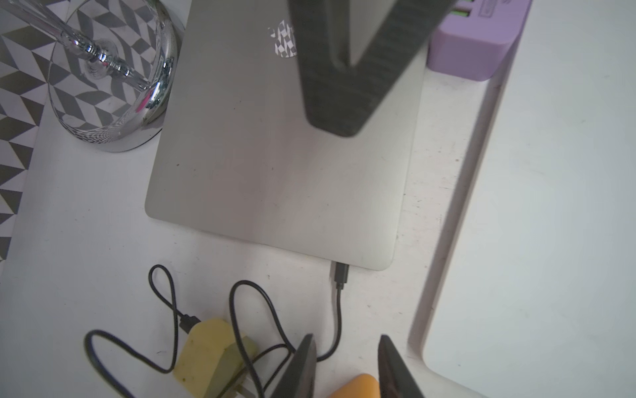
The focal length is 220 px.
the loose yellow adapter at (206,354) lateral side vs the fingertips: left
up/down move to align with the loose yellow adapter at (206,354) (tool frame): 6.2 cm down
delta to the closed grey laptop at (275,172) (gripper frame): 4.1 cm left, 3.5 cm up and 9.8 cm forward
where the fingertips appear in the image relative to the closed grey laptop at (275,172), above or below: below
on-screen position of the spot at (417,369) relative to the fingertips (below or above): below
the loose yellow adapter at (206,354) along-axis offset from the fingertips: 2.9 cm
